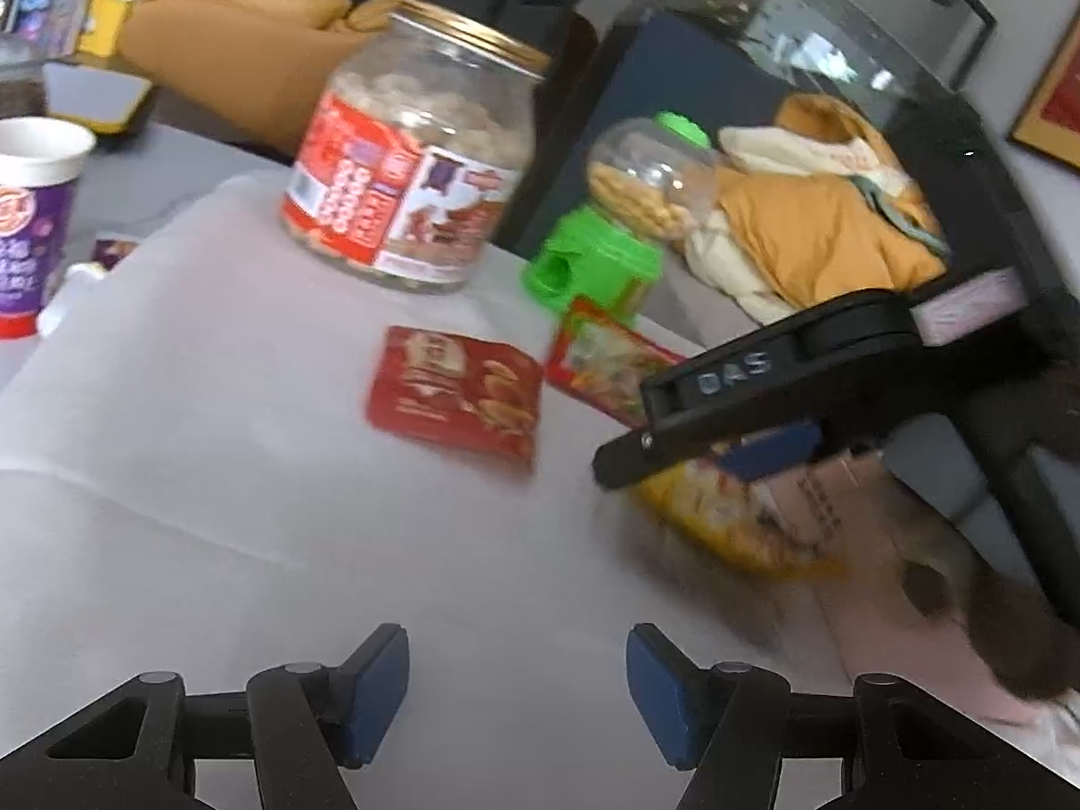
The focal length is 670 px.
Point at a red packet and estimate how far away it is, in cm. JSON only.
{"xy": [455, 400], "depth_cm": 25.2}
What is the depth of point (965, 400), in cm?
16.3
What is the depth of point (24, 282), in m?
0.31
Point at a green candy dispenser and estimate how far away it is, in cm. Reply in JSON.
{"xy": [602, 243], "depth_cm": 39.6}
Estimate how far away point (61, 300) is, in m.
0.34
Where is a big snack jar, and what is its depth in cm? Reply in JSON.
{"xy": [416, 173], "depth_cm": 29.1}
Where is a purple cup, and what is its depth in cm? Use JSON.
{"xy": [23, 216], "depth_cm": 28.2}
